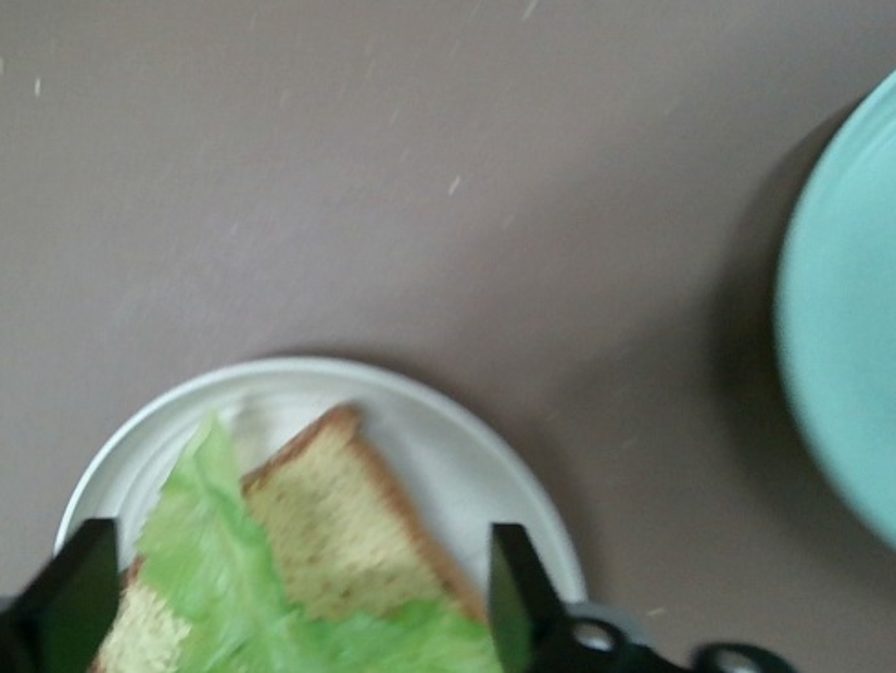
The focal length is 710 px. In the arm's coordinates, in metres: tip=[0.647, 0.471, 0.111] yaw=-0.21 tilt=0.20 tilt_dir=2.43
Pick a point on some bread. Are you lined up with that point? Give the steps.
Bread: at (336, 519)
Going straight down, the gripper lands at: (371, 445)
Error right in the image ≈ -0.012 m
Error up in the image ≈ -0.026 m
Image right, in the arm's axes = (cos(yaw), sin(yaw)) = (cos(-0.21), sin(-0.21)) = (0.978, -0.208)
Image up, in the arm's axes = (-sin(yaw), cos(yaw)) = (0.208, 0.978)
Move = error right × image right + error up × image up = -0.012 × (0.978, -0.208) + (-0.026) × (0.208, 0.978) = (-0.017, -0.023) m
Goal = tip + move = (0.647, 0.471) + (-0.017, -0.023) = (0.630, 0.448) m
Distance to move = √((-0.017)² + (-0.023)²) = 0.029 m
Lined up (within 0.02 m)? 0.029 ≥ 0.02, so no
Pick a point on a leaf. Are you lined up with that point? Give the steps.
Leaf: at (297, 635)
Going straight down, the gripper lands at: (371, 445)
Error right in the image ≈ -0.022 m
Error up in the image ≈ -0.059 m
Image right, in the arm's axes = (cos(yaw), sin(yaw)) = (cos(-0.21), sin(-0.21)) = (0.978, -0.208)
Image up, in the arm's axes = (-sin(yaw), cos(yaw)) = (0.208, 0.978)
Move = error right × image right + error up × image up = -0.022 × (0.978, -0.208) + (-0.059) × (0.208, 0.978) = (-0.034, -0.053) m
Goal = tip + move = (0.647, 0.471) + (-0.034, -0.053) = (0.613, 0.418) m
Distance to move = √((-0.034)² + (-0.053)²) = 0.063 m
Lined up (within 0.02 m)? 0.063 ≥ 0.02, so no
